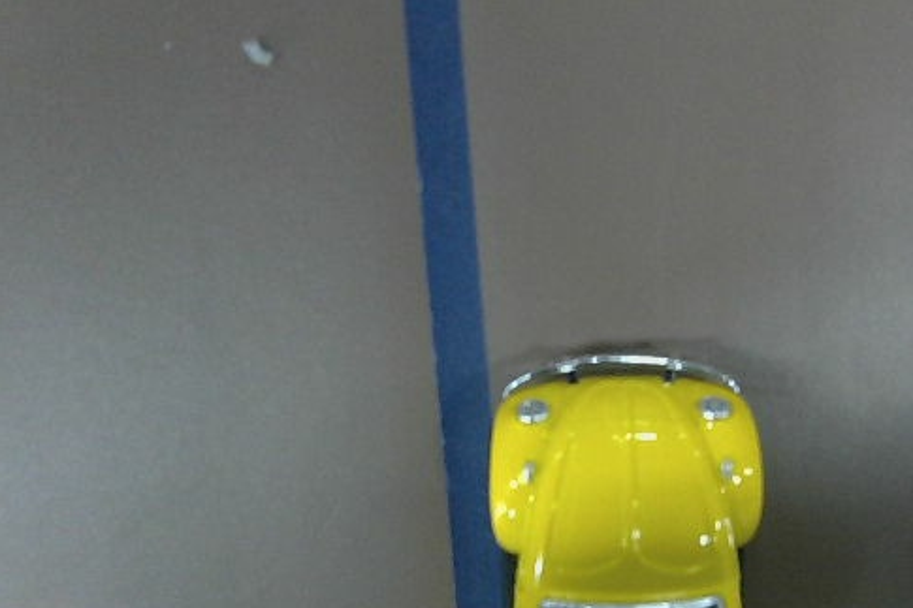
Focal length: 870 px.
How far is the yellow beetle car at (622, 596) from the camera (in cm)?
14.0
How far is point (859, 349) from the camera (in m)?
0.173
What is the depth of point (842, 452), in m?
0.176
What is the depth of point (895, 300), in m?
0.171
